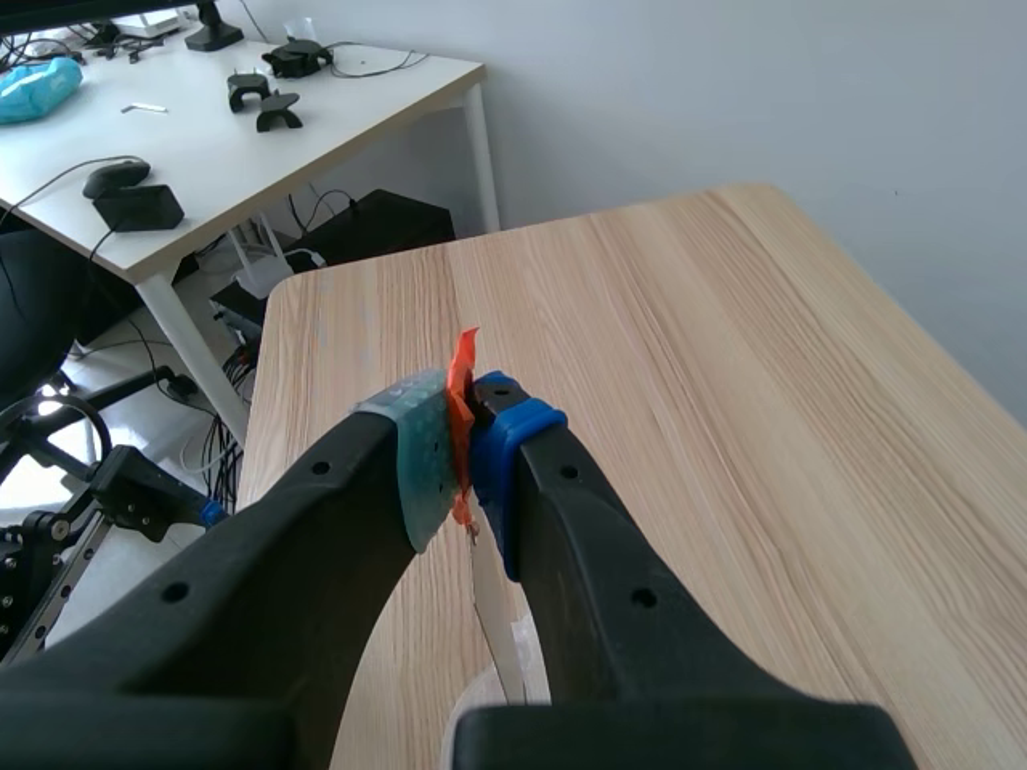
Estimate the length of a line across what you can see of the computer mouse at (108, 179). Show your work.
Physical size: about 9.7 cm
Edge pixels: (83, 188), (150, 165)
Apparent size = sqrt((150 - 83)^2 + (188 - 165)^2) = 71 px
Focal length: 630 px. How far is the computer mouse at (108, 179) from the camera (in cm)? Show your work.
Distance from the camera = focal length * physical size / apparent size = 630 * 9.7 / 71 = 86.1 cm
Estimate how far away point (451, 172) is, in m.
1.271
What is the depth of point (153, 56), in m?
1.368
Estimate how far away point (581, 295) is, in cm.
63.1
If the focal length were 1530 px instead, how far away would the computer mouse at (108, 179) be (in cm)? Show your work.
Distance from the camera = focal length * physical size / apparent size = 1530 * 9.7 / 71 = 209.0 cm
